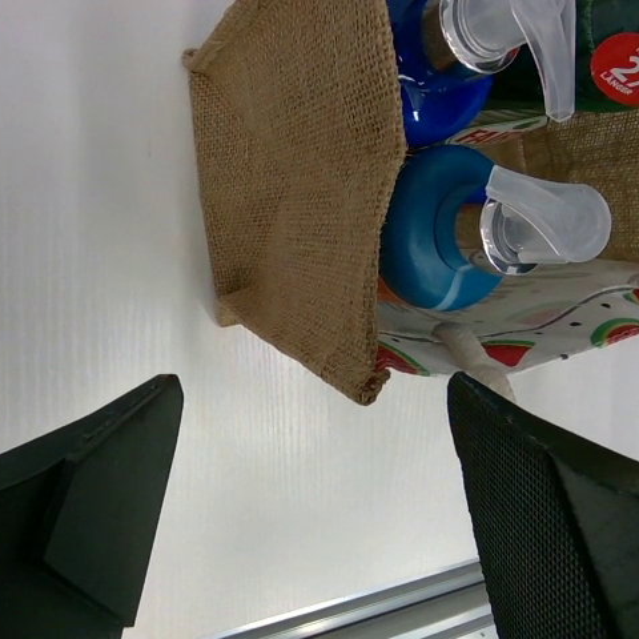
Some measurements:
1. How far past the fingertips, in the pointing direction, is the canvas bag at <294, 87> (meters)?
0.096 meters.
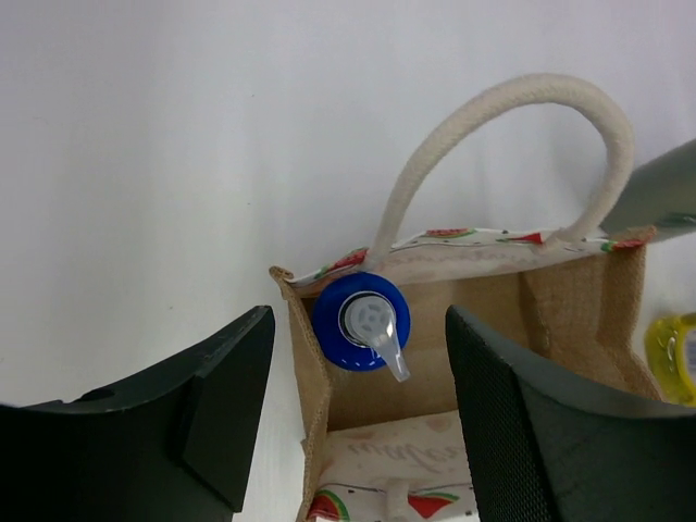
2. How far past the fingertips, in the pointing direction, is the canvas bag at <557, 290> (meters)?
0.105 meters.
